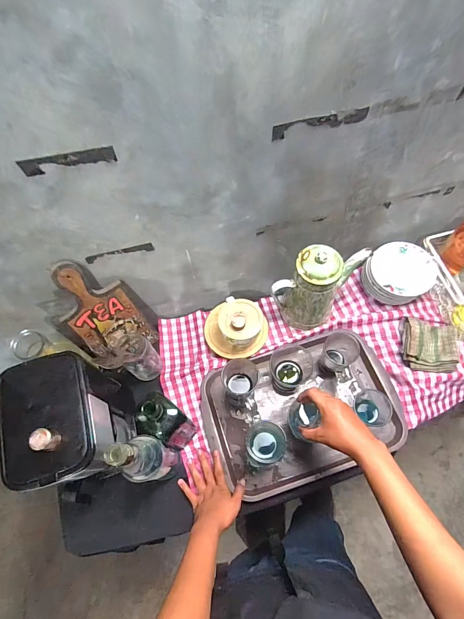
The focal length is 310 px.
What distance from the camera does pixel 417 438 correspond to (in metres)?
1.303

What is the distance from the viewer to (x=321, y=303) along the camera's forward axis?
27.42 inches

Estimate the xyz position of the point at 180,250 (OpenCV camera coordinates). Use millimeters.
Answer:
(-100, -109, 643)

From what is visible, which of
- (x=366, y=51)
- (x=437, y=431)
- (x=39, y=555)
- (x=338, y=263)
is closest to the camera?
(x=366, y=51)

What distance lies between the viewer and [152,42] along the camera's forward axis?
37.4cm

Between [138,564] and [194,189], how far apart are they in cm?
141.1

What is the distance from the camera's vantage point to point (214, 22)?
1.222ft

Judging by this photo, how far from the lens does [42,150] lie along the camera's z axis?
1.410 feet

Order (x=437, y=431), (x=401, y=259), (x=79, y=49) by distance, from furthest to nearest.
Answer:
(x=437, y=431) → (x=401, y=259) → (x=79, y=49)

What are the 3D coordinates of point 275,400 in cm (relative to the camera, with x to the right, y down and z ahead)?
(11.7, 24.9, 78.0)

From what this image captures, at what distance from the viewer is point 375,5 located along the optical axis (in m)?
0.394

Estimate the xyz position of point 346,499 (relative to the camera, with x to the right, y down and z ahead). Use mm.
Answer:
(482, 805, 1169)

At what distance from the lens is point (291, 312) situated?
0.750 metres

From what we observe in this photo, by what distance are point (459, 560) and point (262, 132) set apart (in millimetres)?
609

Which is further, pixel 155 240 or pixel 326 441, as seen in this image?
pixel 155 240

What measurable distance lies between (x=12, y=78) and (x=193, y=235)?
30.9 centimetres

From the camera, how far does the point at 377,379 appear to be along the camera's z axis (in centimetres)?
70.1

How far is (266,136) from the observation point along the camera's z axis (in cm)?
48.8

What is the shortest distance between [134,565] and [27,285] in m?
1.198

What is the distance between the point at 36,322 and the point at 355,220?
751 mm

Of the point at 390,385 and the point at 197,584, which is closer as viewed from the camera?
the point at 197,584

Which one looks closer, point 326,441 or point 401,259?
point 326,441

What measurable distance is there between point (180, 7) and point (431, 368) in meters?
0.736
